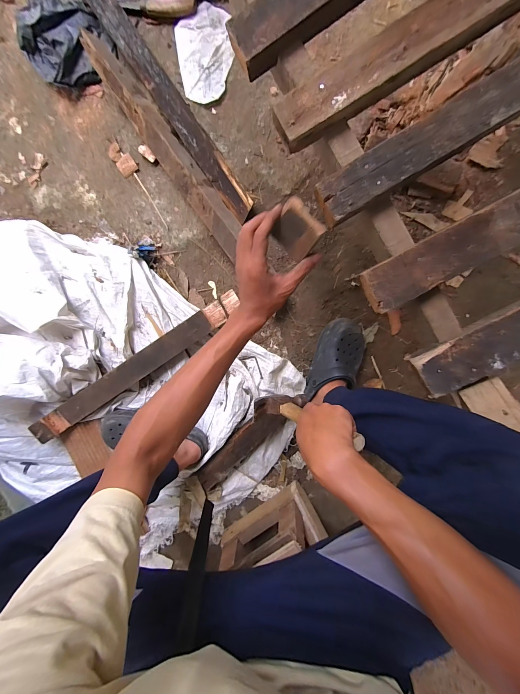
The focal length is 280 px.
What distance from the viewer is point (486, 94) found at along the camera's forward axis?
1.142ft

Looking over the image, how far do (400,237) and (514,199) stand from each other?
0.134m

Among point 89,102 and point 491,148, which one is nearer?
point 491,148

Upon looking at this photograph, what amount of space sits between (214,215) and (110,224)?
300 mm

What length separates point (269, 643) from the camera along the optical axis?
1.182ft

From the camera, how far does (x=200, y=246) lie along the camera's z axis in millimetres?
724

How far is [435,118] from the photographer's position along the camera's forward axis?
357 mm

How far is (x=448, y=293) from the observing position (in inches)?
27.24

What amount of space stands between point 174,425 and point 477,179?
858 millimetres

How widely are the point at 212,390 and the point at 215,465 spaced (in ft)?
1.396

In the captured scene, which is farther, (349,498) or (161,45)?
(161,45)

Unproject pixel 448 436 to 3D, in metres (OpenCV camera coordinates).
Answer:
(0.239, 0.113, 0.349)

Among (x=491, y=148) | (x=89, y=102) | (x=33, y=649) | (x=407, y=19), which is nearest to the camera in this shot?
(x=33, y=649)

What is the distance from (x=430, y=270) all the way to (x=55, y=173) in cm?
93.6

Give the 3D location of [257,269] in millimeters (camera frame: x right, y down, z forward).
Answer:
(-3, -100, 358)

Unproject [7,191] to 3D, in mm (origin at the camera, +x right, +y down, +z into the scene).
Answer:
(-697, -428, 761)

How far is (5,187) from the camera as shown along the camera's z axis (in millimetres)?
759

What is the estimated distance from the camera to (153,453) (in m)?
0.349

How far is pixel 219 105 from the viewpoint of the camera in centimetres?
68.7

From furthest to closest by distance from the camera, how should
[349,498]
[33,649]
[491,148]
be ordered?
1. [491,148]
2. [349,498]
3. [33,649]

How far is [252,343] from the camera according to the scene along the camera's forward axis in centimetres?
72.4

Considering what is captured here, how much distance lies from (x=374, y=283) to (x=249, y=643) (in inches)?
19.94

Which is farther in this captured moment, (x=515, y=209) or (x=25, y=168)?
(x=25, y=168)
